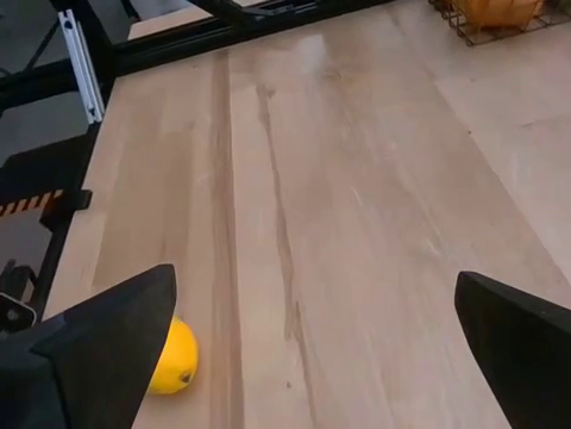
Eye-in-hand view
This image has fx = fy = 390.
depth of the surface at (x=289, y=353) (cm):
27.5
the surface at (x=428, y=31) depth value (cm):
49.1
the surface at (x=165, y=354) camera distance (cm):
24.9
farther of the surface at (x=0, y=238) and the surface at (x=124, y=344):
surface at (x=0, y=238)
the surface at (x=199, y=238) range from camera (cm):
35.9
the surface at (x=228, y=399) depth value (cm):
26.4
